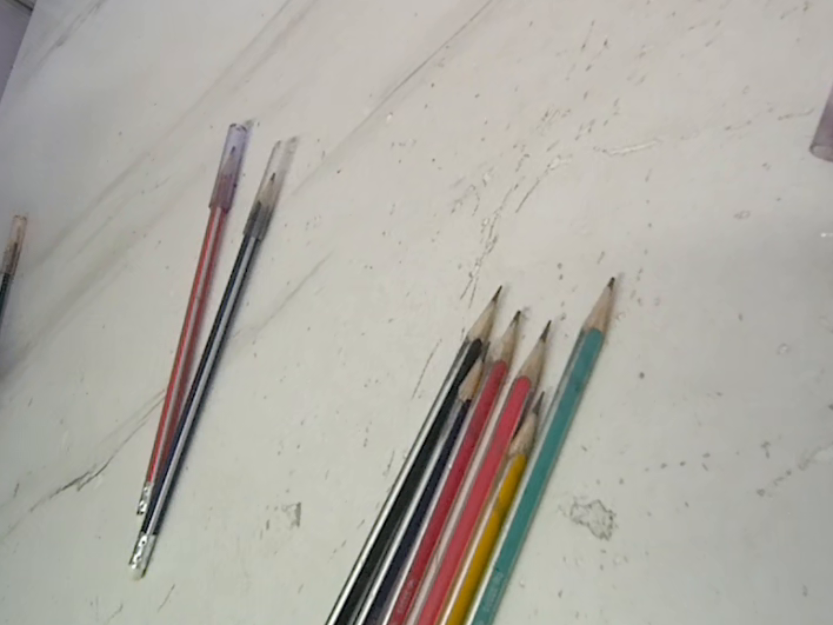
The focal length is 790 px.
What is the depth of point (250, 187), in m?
0.417
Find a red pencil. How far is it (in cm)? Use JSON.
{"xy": [239, 131], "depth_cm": 43.2}
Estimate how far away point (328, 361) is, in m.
0.324
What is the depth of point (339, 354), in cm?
32.2
